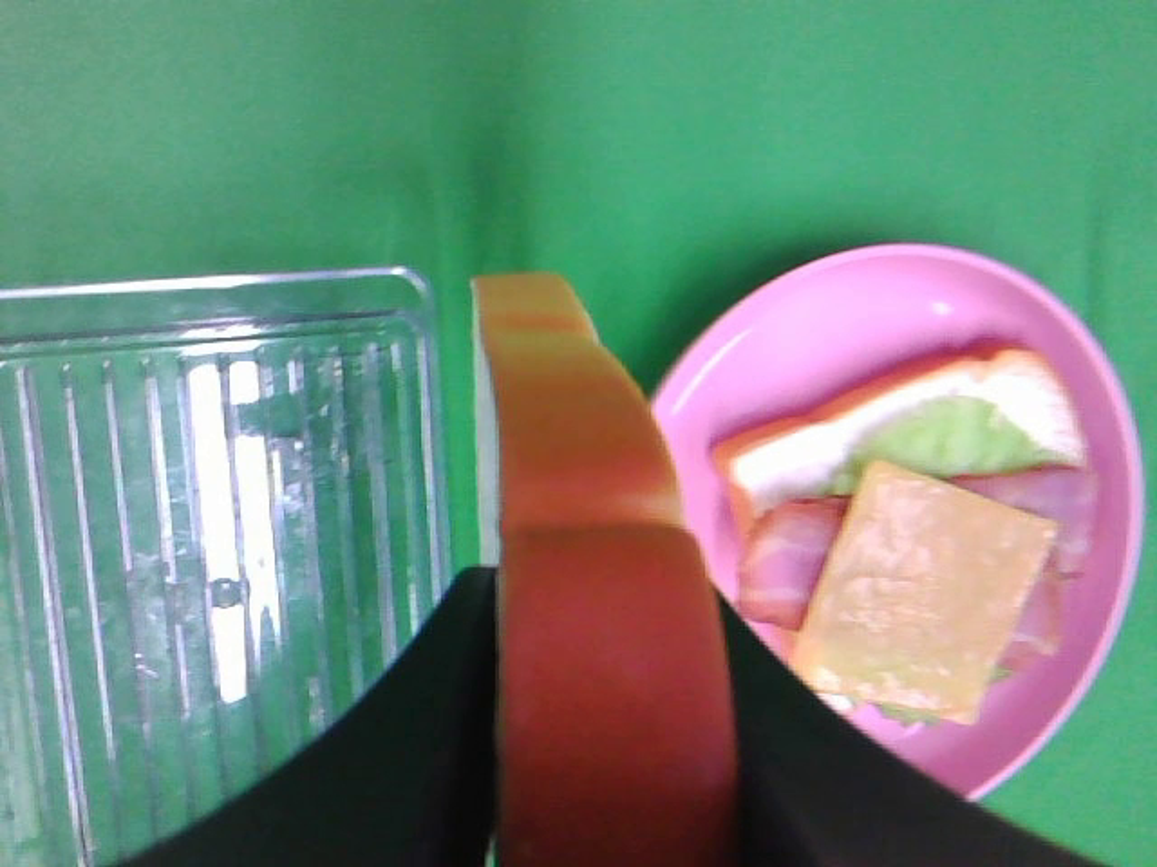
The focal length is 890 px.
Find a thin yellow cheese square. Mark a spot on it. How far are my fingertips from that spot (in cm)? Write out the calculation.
Where the fingertips would meet: at (574, 628), depth ≈ 12.1 cm
Thin yellow cheese square: at (933, 564), depth ≈ 30.9 cm
Forward = object depth - fingertip depth = 30.9 - 12.1 = 18.8 cm
Right of the fingertips ≈ 12.3 cm
Down from the fingertips ≈ 2.7 cm
Total distance = sqrt(forward^2 + right^2 + down^2) = sqrt(18.8^2 + 12.3^2 + 2.7^2) = 22.6 cm
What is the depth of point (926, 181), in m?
0.333
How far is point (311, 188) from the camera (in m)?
0.282
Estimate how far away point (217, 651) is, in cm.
29.0
